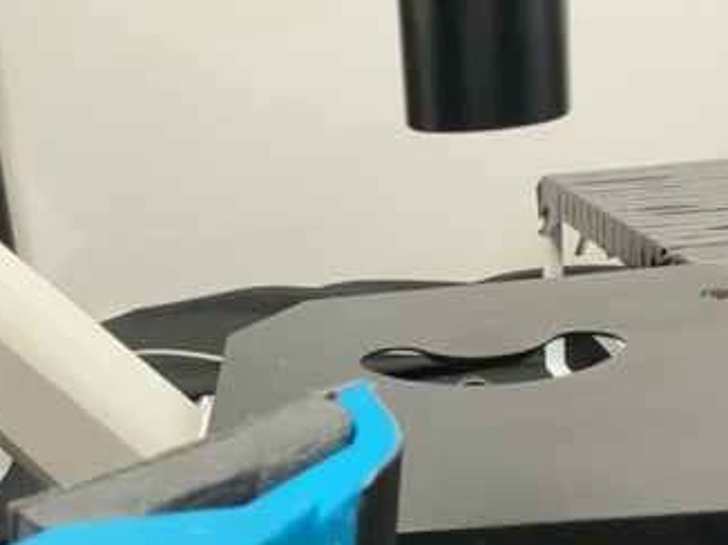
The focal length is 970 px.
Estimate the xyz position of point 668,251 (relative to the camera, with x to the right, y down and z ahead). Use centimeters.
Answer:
(16.2, -1.1, 54.9)

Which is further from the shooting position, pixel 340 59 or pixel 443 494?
pixel 340 59

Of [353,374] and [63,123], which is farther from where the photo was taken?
[63,123]

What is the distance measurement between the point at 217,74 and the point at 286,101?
0.282 feet

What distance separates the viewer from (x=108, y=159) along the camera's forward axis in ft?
3.765

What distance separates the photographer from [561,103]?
27.2 cm

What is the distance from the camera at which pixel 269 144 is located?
1.137 m

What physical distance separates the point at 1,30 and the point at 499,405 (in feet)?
3.282

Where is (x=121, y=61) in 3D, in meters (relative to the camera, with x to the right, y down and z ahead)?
(-0.282, -0.247, 1.117)

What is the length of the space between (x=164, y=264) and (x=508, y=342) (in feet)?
2.939

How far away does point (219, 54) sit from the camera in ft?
3.651

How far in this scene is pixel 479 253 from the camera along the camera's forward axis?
1163 millimetres

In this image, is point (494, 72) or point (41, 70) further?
point (41, 70)

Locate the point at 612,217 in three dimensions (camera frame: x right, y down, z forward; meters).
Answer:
(0.157, -0.035, 0.646)

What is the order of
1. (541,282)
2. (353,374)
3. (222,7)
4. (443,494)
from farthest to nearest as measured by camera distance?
1. (222,7)
2. (541,282)
3. (353,374)
4. (443,494)

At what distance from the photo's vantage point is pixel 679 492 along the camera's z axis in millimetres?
234

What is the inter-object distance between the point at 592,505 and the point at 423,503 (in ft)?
0.126

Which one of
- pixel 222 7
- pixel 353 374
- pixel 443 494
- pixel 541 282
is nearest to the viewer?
pixel 443 494

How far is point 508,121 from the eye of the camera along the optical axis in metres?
0.269

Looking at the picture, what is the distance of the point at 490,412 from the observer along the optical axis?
0.286 meters

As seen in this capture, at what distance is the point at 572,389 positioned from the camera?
0.972 feet

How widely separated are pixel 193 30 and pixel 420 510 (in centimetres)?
95.7

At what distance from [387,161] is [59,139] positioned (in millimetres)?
393
